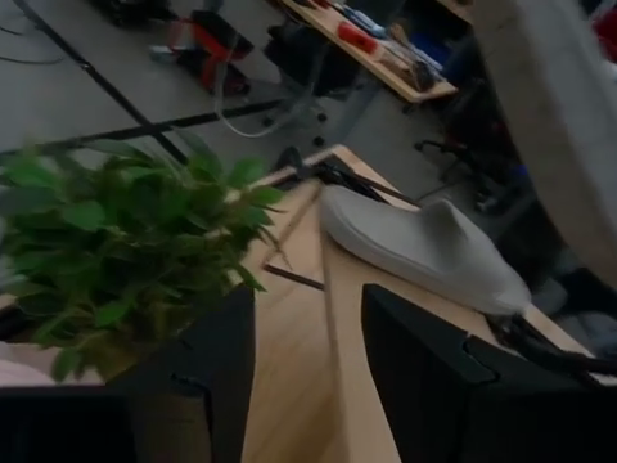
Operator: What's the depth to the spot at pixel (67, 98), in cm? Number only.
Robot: 193.0
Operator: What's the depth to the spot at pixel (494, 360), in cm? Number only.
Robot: 6.9
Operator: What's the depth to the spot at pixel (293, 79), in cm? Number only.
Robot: 257.2
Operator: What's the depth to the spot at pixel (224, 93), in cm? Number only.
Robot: 274.1
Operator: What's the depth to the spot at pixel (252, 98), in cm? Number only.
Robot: 296.3
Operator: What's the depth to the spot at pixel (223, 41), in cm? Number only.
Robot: 257.9
